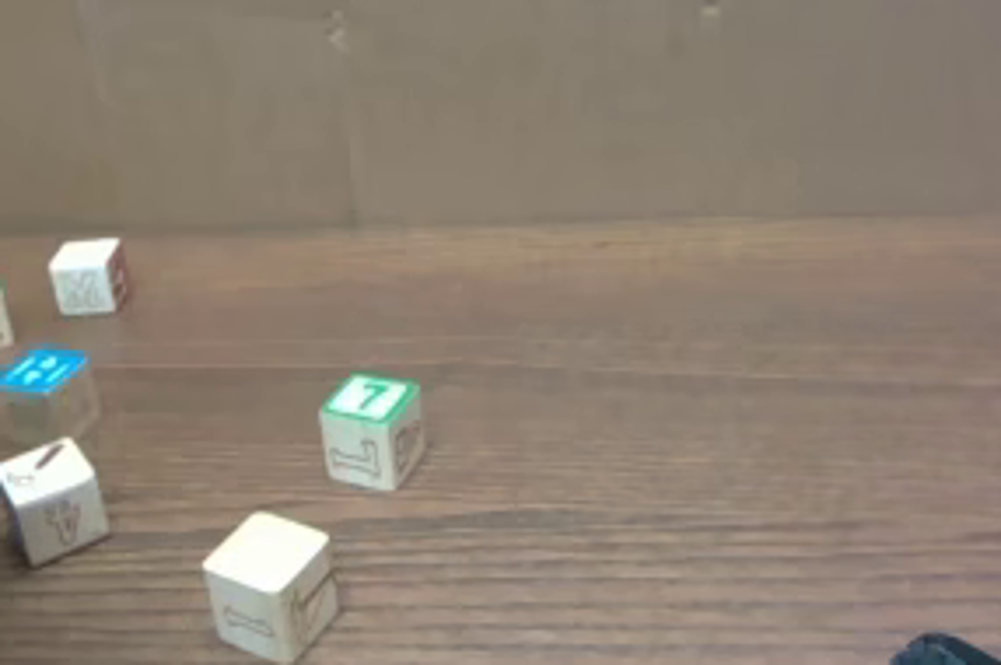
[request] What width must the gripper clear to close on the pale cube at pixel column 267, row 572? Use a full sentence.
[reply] Edge to edge, the pale cube at pixel column 267, row 572 spans 46 mm.
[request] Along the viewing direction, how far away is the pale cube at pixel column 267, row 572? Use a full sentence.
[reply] Relative to the camera, the pale cube at pixel column 267, row 572 sits at a depth of 345 mm.
